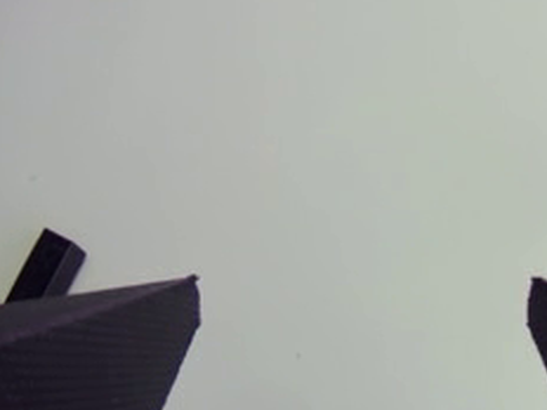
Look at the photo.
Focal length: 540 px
[request] distance from camera to the black brick at pixel 53,262? Tell me briefly.
[reply] Roughly 13.5 inches from the viewpoint.
[request] So which is further, point 451,286 or point 48,67? Tell me briefly.
[reply] Looks like point 48,67.
[request] How far off is point 543,399 from whoever took this picture? Tell me briefly.
[reply] Estimated at 9.8 inches.
[request] Give the depth of point 493,250 relative to the camera. Tell me briefly.
[reply] Its depth is about 11.7 inches.
[request] Say the depth of point 203,60. Tell me briefly.
[reply] The camera is 17.1 inches from point 203,60.
[request] Quick check: how far is point 43,272 from the black brick at pixel 53,262? Tell me briefly.
[reply] It comes to 0.4 inches.
